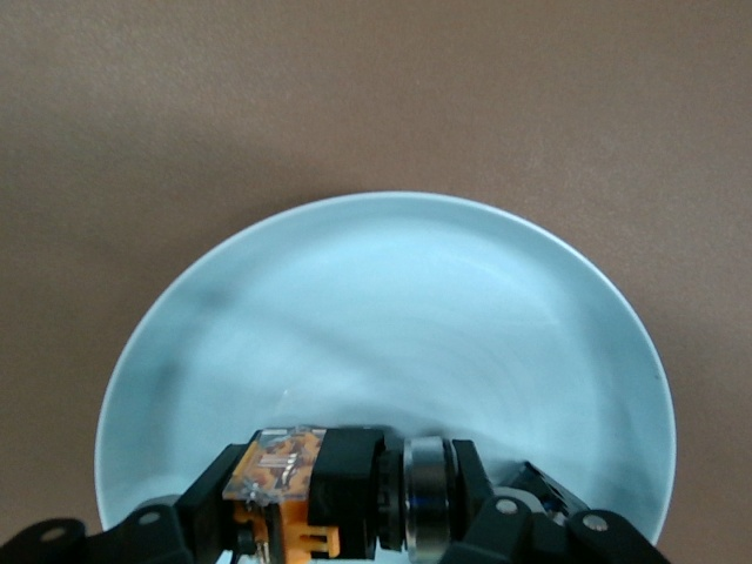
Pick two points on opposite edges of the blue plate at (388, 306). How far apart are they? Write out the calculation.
True size ~ 16.4 cm
Opposite edges: (122, 356), (662, 370)
Apparent size = sqrt((662 - 122)**2 + (370 - 356)**2) = 540 px
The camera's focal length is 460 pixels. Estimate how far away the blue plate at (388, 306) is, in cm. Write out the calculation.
Depth = focal length * true size / apparent size = 460 * 16.4 / 540 = 14.0 cm
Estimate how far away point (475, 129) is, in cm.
14.4
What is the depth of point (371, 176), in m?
0.146
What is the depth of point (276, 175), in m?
0.144
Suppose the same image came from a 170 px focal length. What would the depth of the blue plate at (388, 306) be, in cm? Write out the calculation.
Depth = focal length * true size / apparent size = 170 * 16.4 / 540 = 5.2 cm
